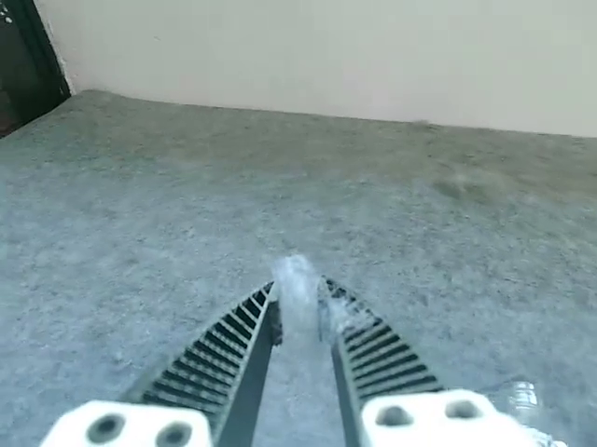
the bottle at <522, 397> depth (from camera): 220mm.
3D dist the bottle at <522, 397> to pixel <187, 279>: 220mm.
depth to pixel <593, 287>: 271mm.
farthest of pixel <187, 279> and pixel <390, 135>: Pixel <390, 135>.
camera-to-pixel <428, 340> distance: 250mm.
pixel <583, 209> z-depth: 329mm.
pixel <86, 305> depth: 293mm.
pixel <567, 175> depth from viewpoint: 365mm.
